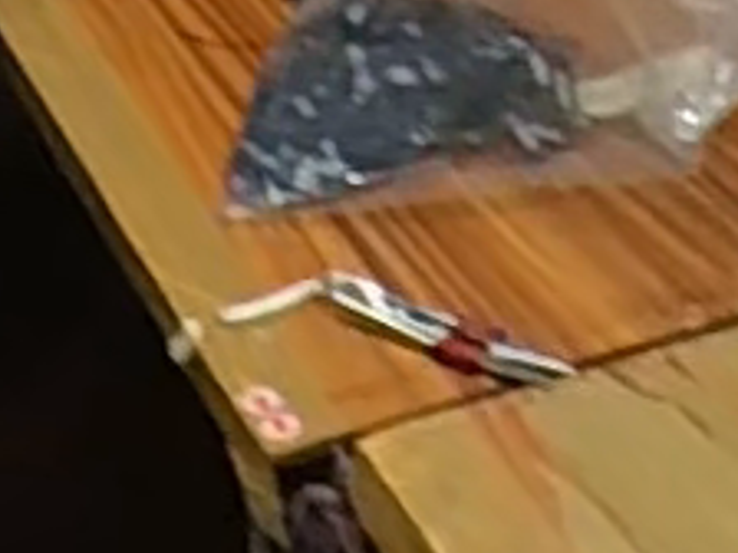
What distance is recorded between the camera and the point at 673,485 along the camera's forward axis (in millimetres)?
634

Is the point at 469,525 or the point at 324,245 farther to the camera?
the point at 324,245

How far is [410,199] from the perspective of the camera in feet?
2.604

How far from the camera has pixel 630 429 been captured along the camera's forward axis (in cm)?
65.9

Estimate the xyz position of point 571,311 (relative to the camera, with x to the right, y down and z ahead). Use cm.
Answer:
(8.1, 1.4, 73.5)

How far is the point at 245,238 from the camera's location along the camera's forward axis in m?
0.770

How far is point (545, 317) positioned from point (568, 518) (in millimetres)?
126

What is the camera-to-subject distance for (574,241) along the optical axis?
0.777m

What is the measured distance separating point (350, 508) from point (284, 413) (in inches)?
1.90

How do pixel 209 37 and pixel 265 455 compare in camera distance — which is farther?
pixel 209 37

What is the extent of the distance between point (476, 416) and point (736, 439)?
0.094 m

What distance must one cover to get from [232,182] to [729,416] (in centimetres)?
24.8

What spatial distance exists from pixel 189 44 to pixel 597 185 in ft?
0.732

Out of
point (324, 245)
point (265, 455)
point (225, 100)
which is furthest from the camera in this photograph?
point (225, 100)

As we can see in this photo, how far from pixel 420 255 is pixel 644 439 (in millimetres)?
150

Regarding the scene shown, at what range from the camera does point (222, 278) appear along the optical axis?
2.440ft

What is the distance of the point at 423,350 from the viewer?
712 millimetres

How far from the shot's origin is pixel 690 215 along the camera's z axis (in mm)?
797

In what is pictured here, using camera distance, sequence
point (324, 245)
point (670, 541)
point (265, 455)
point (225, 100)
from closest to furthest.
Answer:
point (670, 541), point (265, 455), point (324, 245), point (225, 100)

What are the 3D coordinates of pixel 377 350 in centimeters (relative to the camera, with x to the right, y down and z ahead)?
(0.3, 2.9, 71.5)

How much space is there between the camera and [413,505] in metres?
0.622

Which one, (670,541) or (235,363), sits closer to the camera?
(670,541)

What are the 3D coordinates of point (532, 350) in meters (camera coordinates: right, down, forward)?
(0.063, 0.029, 0.708)
